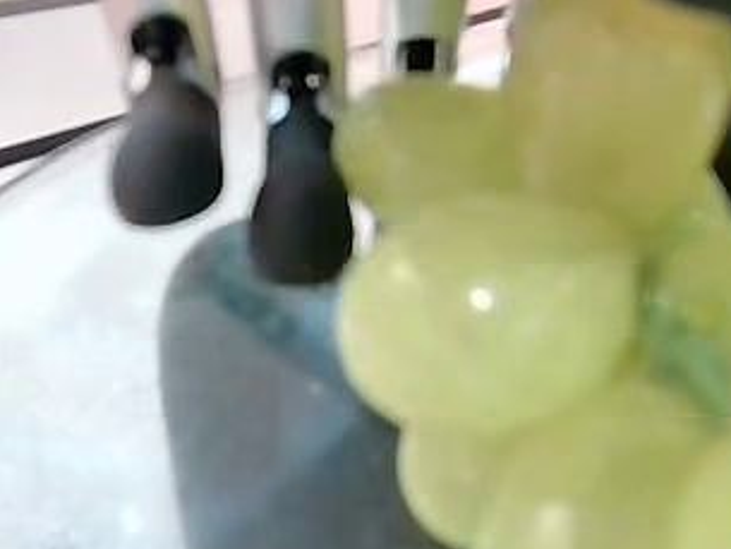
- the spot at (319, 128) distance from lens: 4.5 inches
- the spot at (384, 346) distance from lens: 3.1 inches
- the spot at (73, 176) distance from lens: 9.1 inches
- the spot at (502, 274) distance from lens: 2.8 inches
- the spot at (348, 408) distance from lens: 5.6 inches
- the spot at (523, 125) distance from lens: 3.1 inches
